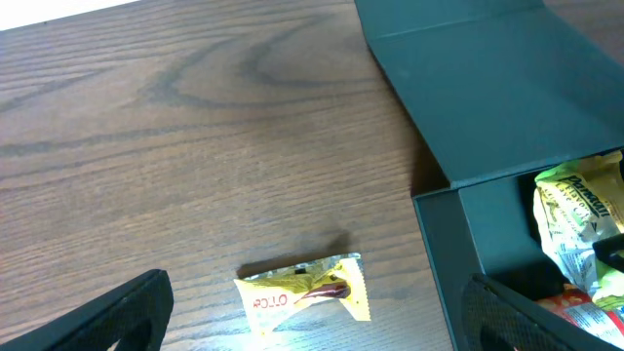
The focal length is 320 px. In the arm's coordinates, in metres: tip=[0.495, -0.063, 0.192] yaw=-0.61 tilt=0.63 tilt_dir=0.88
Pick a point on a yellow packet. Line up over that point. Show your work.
Yellow packet: at (278, 292)
Where the gripper would land: (298, 250)
Offset right in the image ≈ -0.016 m
Offset up in the image ≈ -0.031 m
Image right, in the arm's axes = (cos(yaw), sin(yaw)) = (cos(-0.61), sin(-0.61)) = (0.820, -0.573)
Image up, in the arm's axes = (-sin(yaw), cos(yaw)) = (0.573, 0.820)
Move = offset right * image right + offset up * image up = -0.016 * (0.820, -0.573) + (-0.031) * (0.573, 0.820) = (-0.031, -0.016) m
Target = tip + move = (0.495, -0.063) + (-0.031, -0.016) = (0.464, -0.079) m
Distance to move = sqrt((-0.031)^2 + (-0.016)^2) = 0.035 m
Lined up to begin with (within 0.02 m)? 0.035 >= 0.02, so no
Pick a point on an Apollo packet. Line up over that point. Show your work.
Apollo packet: at (579, 191)
Where the gripper would land: (298, 250)
Offset right in the image ≈ 0.229 m
Offset up in the image ≈ 0.051 m
Image right, in the arm's axes = (cos(yaw), sin(yaw)) = (cos(-0.61), sin(-0.61)) = (0.820, -0.573)
Image up, in the arm's axes = (-sin(yaw), cos(yaw)) = (0.573, 0.820)
Move = offset right * image right + offset up * image up = 0.229 * (0.820, -0.573) + 0.051 * (0.573, 0.820) = (0.217, -0.089) m
Target = tip + move = (0.495, -0.063) + (0.217, -0.089) = (0.712, -0.152) m
Distance to move = sqrt(0.217^2 + (-0.089)^2) = 0.235 m
Lined up to begin with (within 0.02 m)? 0.235 >= 0.02, so no
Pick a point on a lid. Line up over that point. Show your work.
Lid: at (510, 87)
Where the gripper would land: (298, 250)
Offset right in the image ≈ 0.177 m
Offset up in the image ≈ 0.141 m
Image right, in the arm's axes = (cos(yaw), sin(yaw)) = (cos(-0.61), sin(-0.61)) = (0.820, -0.573)
Image up, in the arm's axes = (-sin(yaw), cos(yaw)) = (0.573, 0.820)
Move = offset right * image right + offset up * image up = 0.177 * (0.820, -0.573) + 0.141 * (0.573, 0.820) = (0.226, 0.014) m
Target = tip + move = (0.495, -0.063) + (0.226, 0.014) = (0.721, -0.049) m
Distance to move = sqrt(0.226^2 + 0.014^2) = 0.226 m
Lined up to begin with (within 0.02 m)? 0.226 >= 0.02, so no
